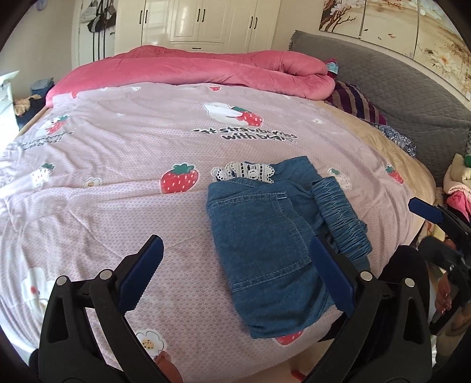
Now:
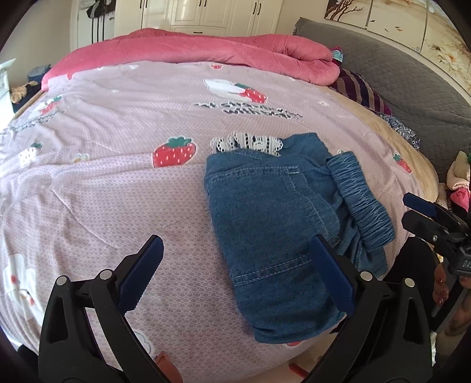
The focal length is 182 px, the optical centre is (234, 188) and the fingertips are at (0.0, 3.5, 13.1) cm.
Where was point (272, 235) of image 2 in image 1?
[261, 251]
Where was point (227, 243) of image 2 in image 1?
[226, 257]
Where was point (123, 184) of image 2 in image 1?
[136, 208]
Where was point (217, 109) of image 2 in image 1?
[216, 134]
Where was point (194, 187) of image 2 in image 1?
[198, 211]
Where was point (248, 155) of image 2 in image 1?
[243, 184]
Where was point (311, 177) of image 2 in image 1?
[297, 201]
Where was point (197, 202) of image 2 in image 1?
[201, 224]
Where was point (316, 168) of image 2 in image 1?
[301, 193]
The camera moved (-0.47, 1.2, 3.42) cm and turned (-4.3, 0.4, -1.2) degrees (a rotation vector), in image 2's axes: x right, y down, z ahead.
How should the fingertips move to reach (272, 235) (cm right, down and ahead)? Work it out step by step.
In image 1: (261, 251)
Lens distortion: small
Without the rotation = (261, 251) rotated by (4.3, -0.4, 1.2) degrees = (258, 237)
Shift in x = 258 - 272 = -14 px
Pixels from centre = 258 - 234 = 24 px
Depth = (focal length * move right - pixels from centre * move ahead) / shift = (182 * (-0.47) - 24 * 3.42) / (-14) = (-85.54 - 82.08) / (-14) = -167.62 / (-14) = 12.0 cm
Right of the camera ≈ 2.5 cm
Down from the camera ≈ 3.3 cm
Offset = (right, down, depth) - fingertips = (2.5, 3.3, 12.0) - (0.0, 3.5, 13.1) = (2.5, -0.2, -1.1) cm
Between the fingers? maybe
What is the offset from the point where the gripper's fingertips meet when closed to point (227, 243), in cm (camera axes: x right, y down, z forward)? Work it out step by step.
In image 1: (226, 257)
Lens distortion: small
Without the rotation = (226, 257) rotated by (4.3, -0.4, 1.2) degrees = (224, 242)
Shift in x = 224 - 227 = -3 px, too small to triangulate
Depth by eye ≈ 13.6 cm
Right of the camera ≈ -0.6 cm
Down from the camera ≈ 4.3 cm
Offset = (right, down, depth) - fingertips = (-0.6, 4.3, 13.6) - (0.0, 3.5, 13.1) = (-0.6, 0.8, 0.5) cm
Between the fingers? yes
